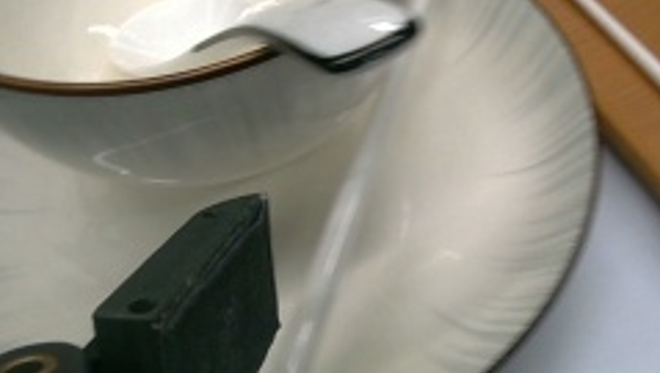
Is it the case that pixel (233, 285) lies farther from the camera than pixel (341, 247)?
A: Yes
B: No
B
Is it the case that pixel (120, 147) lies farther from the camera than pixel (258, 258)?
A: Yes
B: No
A
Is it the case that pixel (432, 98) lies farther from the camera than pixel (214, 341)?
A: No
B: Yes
B
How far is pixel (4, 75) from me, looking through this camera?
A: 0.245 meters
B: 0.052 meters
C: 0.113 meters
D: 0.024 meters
C
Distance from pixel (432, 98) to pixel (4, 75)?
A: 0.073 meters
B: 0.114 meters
B
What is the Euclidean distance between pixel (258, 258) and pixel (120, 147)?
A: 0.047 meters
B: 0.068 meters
A
